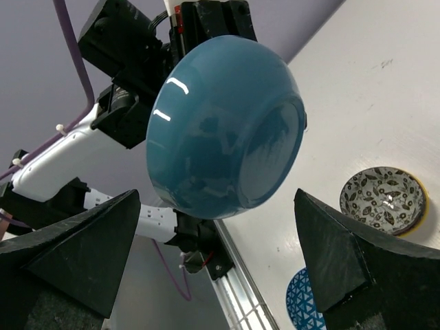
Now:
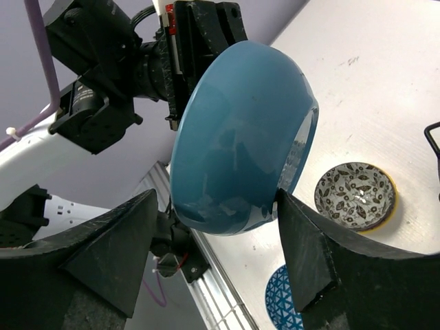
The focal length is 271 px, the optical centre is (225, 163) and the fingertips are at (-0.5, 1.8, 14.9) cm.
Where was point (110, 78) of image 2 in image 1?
[138, 77]
